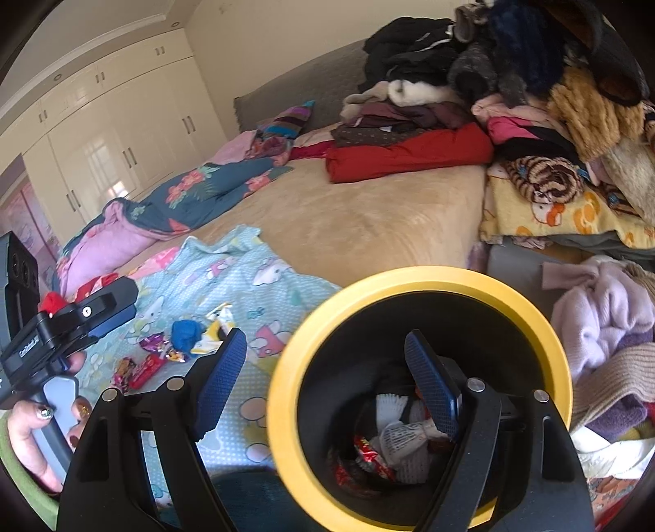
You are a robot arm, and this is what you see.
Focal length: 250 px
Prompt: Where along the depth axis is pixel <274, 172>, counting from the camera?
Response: Around 108.0 cm.

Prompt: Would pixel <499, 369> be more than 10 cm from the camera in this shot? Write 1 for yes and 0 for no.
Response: 1

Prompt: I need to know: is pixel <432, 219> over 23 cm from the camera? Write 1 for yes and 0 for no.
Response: 1

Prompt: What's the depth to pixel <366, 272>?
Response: It's roughly 38.0 cm from the lens.

